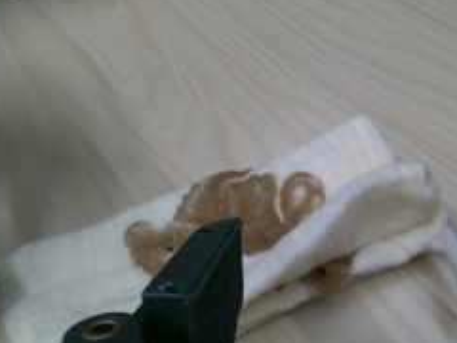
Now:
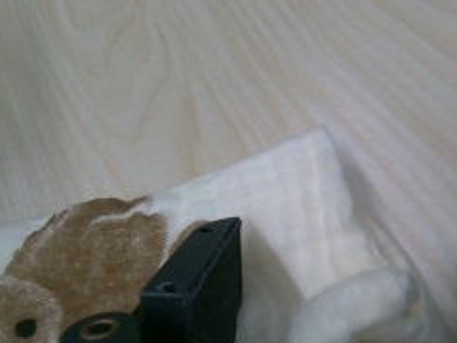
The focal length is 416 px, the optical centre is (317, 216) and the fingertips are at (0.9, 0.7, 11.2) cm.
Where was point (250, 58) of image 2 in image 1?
[253, 87]
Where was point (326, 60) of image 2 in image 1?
[307, 83]
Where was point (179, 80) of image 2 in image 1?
[206, 106]
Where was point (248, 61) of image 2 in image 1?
[252, 90]
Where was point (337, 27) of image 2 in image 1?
[310, 63]
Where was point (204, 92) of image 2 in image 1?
[226, 111]
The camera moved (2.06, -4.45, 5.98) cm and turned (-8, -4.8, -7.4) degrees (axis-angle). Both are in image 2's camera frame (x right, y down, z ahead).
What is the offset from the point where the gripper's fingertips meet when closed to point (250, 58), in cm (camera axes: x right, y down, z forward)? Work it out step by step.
Match in image 1: (253, 87)
Lens distortion: small
Corrected for the turn = (253, 87) rotated by (8, 4.8, 7.4) degrees = (307, 16)
Shift in x = 307 - 250 = 57 px
Pixels from centre = 307 - 317 = -10 px
Depth = (focal length * move right - pixels from centre * move ahead) / shift = (416 * 2.06 - (-10) * 5.98) / 57 = (856.96 - (-59.8)) / 57 = 916.76 / 57 = 16.1 cm
Right of the camera = (x - centre x) * depth / focal length = (250 - 317) * 16.1 / 416 = -2.6 cm
Down from the camera = (y - centre y) * depth / focal length = (58 - 216) * 16.1 / 416 = -6.1 cm
Offset = (right, down, depth) - fingertips = (-2.6, -6.1, 16.1) - (0.9, 0.7, 11.2) = (-3.5, -6.8, 4.9) cm
Would closing now pinch that exact spot? no
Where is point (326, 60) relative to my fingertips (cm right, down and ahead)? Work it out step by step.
Match in image 1: (307, 83)
Lens distortion: small
Corrected for the turn = (307, 83) rotated by (8, 4.8, 7.4) degrees = (364, 17)
Shift in y = 17 - 60 = -43 px
Pixels from centre = 17 - 216 = -199 px
Depth = (focal length * move down - pixels from centre * move ahead) / shift = (416 * (-4.45) - (-199) * 5.98) / (-43) = (-1851.2 - (-1190.02)) / (-43) = -661.18 / (-43) = 15.4 cm
Right of the camera = (x - centre x) * depth / focal length = (326 - 317) * 15.4 / 416 = 0.3 cm
Down from the camera = (y - centre y) * depth / focal length = (60 - 216) * 15.4 / 416 = -5.8 cm
Offset = (right, down, depth) - fingertips = (0.3, -5.8, 15.4) - (0.9, 0.7, 11.2) = (-0.6, -6.5, 4.2) cm
Would closing now pinch that exact spot? no
